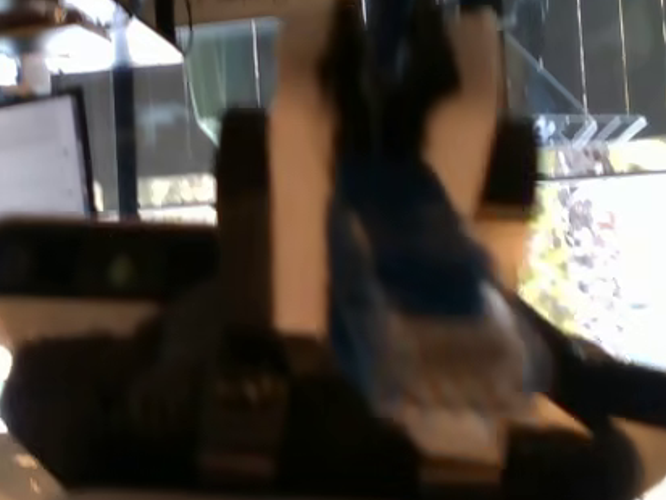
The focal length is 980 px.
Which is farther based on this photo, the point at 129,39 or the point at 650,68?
the point at 650,68

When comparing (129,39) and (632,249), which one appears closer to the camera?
(129,39)

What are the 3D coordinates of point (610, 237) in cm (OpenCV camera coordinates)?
(85.4, -3.8, 308.7)

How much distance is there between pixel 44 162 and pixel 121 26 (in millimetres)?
327

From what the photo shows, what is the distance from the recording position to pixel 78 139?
1.970m

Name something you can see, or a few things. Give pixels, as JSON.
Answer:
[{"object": "cable", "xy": [405, 237]}]

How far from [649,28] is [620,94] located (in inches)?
7.69

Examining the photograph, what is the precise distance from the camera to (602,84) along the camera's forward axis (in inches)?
112.84

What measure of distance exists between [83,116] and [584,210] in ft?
5.590

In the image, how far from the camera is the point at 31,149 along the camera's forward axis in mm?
2015

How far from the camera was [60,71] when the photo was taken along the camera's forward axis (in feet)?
7.176

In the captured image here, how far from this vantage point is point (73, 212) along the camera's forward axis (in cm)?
197.8

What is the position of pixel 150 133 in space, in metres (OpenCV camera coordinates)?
(-0.499, -0.321, 2.668)

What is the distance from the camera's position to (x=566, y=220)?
122.32 inches

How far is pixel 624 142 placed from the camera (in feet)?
9.610

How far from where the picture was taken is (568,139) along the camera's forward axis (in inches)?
115.16

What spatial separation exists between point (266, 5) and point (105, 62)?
17.46 inches
